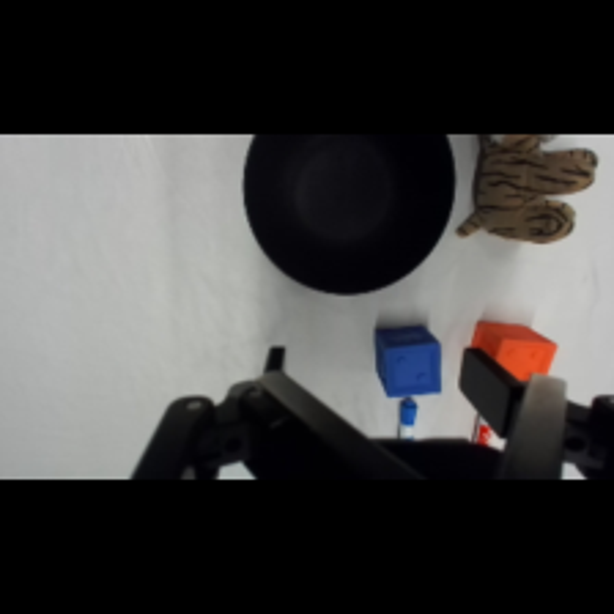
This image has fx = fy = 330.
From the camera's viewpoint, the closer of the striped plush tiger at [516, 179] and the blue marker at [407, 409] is the striped plush tiger.
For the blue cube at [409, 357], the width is six centimetres.
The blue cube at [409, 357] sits thirty-three centimetres from the camera.
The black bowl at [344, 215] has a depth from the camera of thirty-four centimetres.
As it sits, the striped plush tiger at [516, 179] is eight centimetres tall.
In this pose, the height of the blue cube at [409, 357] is five centimetres.
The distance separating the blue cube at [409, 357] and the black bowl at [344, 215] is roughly sixteen centimetres.
